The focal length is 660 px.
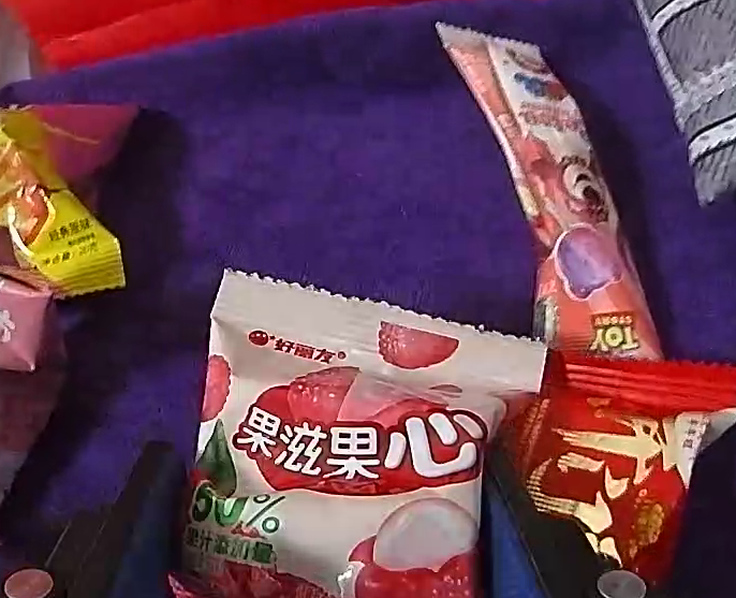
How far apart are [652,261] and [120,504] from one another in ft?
0.453

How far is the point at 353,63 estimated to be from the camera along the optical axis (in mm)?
223

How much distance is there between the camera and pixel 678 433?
11.4 cm

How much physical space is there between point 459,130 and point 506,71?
0.118ft

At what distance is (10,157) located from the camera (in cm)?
20.0

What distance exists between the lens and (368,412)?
11.0cm

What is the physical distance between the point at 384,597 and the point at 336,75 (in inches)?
7.19

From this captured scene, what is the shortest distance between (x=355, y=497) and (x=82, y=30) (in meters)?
0.248

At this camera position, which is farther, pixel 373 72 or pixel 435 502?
pixel 373 72

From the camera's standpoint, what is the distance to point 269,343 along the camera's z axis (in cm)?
11.7

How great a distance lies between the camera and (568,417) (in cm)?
12.3

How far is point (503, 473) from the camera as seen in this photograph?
0.106 m

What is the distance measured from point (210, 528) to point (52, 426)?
115 mm

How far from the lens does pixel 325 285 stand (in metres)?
0.191

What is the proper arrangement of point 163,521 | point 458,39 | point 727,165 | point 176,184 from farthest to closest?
1. point 176,184
2. point 458,39
3. point 727,165
4. point 163,521

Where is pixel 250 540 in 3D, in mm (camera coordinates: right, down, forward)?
(-18, 39, 100)

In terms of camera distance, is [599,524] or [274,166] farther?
[274,166]

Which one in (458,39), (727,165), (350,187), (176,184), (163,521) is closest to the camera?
(163,521)

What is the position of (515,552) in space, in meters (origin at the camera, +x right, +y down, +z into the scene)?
(0.022, 0.037, 0.090)

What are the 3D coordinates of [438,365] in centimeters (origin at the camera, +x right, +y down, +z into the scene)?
(1.3, 1.2, 11.9)

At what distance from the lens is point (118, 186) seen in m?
0.247

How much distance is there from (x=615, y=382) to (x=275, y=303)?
0.068 meters

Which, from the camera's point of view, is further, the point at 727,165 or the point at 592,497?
the point at 727,165
